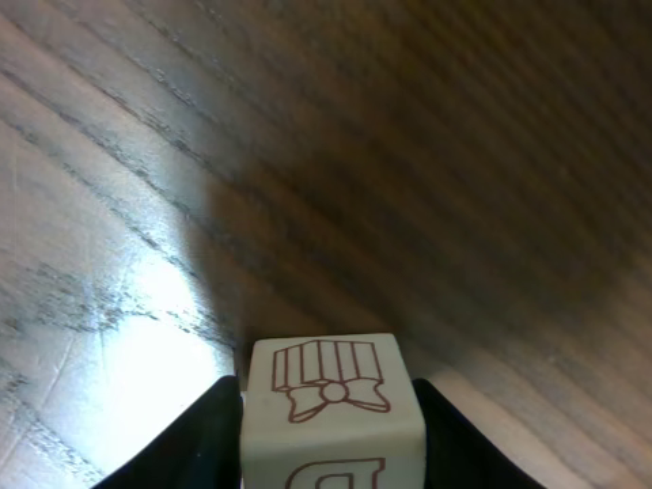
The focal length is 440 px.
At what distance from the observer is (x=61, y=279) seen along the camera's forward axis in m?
0.087

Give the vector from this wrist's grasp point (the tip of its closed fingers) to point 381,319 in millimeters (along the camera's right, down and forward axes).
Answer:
(13, -18, 1)

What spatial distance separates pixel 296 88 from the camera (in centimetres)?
7.7

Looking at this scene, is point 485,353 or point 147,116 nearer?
point 147,116

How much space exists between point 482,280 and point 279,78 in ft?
0.191

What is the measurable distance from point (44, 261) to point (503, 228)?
92mm

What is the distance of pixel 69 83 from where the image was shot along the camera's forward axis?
7.4 cm

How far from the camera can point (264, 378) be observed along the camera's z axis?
83 mm

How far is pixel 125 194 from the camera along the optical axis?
0.082 m

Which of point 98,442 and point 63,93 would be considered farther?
point 98,442

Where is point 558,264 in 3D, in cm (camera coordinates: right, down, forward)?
(5.0, 0.4, 9.4)

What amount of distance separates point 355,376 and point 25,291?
6.8 cm

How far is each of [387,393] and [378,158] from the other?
43mm

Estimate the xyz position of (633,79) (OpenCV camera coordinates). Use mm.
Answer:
(56, -30, 80)

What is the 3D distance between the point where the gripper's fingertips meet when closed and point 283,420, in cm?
2.3

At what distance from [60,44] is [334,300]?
0.068 meters

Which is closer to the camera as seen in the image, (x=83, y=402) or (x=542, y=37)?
(x=542, y=37)

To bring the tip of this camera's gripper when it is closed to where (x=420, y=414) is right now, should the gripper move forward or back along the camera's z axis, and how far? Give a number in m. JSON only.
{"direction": "back", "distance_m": 0.020}

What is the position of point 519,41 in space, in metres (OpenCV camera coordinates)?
(0.034, -0.035, 0.077)

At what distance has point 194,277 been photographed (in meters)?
0.089

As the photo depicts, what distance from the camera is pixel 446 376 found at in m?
0.103

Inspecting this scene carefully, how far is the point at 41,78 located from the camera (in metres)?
0.073

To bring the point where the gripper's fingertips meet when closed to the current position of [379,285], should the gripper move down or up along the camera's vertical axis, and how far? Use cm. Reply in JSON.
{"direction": "up", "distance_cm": 2.5}

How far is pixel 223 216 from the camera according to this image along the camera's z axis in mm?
85
